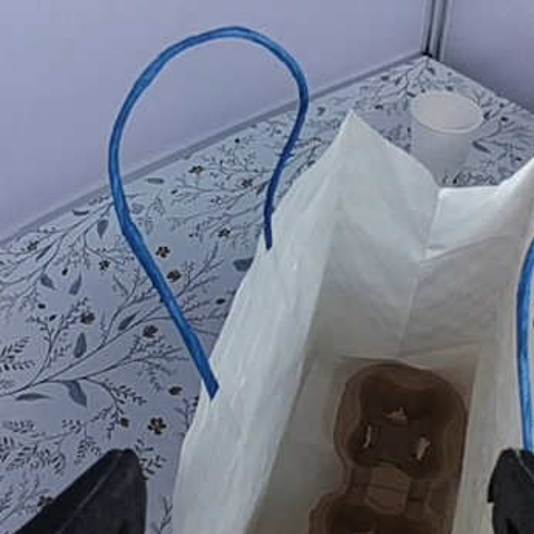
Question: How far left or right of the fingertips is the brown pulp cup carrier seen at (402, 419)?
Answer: 74 millimetres to the right

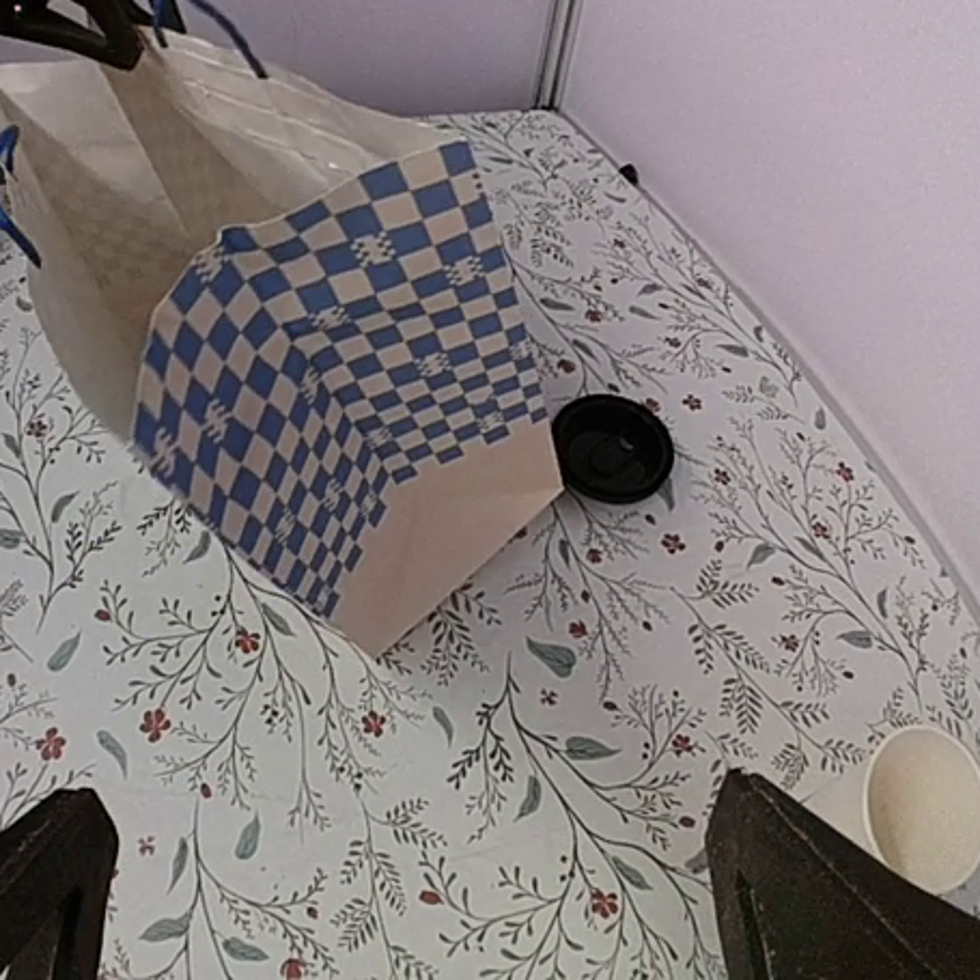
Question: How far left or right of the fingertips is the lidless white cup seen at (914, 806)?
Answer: 275 millimetres to the right

